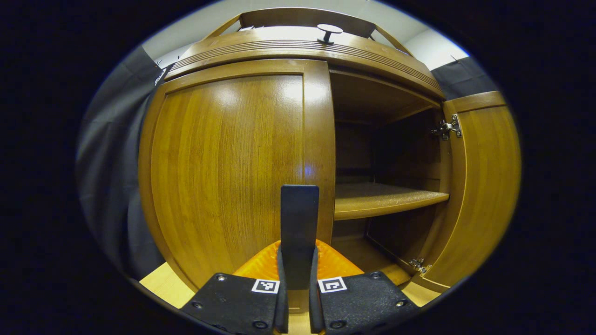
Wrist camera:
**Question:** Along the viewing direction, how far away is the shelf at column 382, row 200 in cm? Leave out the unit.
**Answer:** 21.5

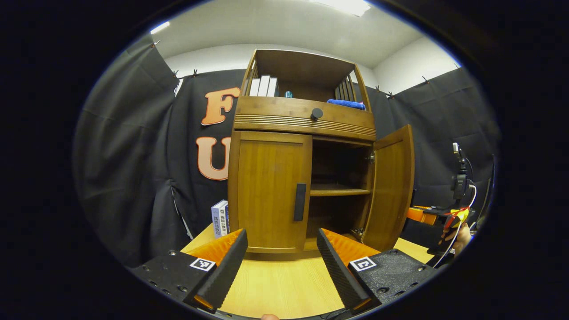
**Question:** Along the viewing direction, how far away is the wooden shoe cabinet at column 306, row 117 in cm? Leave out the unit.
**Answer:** 49.0

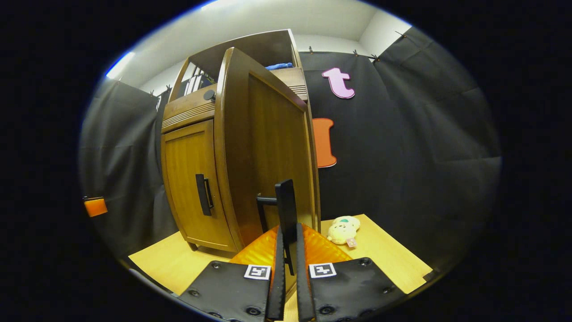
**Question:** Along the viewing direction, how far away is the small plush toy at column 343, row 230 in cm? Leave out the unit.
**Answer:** 54.7

